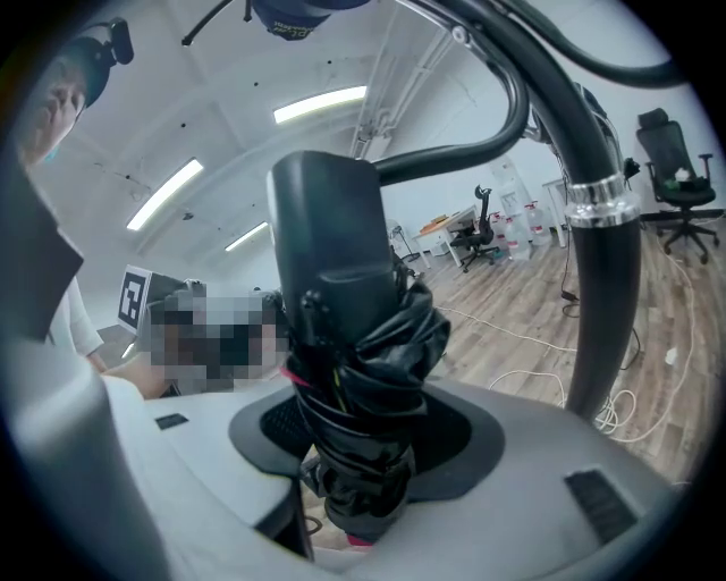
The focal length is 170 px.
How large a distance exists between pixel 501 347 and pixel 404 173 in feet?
4.646

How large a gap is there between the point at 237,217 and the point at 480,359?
17.812ft

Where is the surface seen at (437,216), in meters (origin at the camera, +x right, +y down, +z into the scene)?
(1.635, -1.598, 3.555)

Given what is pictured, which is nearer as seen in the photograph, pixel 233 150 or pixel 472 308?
pixel 472 308

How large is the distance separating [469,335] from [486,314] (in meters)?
0.283

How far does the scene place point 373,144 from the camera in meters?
3.171

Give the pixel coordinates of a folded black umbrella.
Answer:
(351, 373)

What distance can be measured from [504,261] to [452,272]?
2.768 feet

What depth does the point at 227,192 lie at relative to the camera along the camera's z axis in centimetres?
274.9

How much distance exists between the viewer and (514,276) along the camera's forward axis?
5.091 feet

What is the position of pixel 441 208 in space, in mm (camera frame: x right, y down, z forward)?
(1652, -1690, 3322)

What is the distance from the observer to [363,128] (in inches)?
103.25

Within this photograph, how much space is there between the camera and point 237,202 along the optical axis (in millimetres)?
3231

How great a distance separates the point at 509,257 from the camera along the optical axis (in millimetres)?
1934

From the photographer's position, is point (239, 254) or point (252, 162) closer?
point (252, 162)

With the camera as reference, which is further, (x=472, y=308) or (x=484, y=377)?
(x=472, y=308)

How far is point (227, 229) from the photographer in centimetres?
369.7

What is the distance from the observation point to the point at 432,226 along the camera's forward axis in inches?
119.90
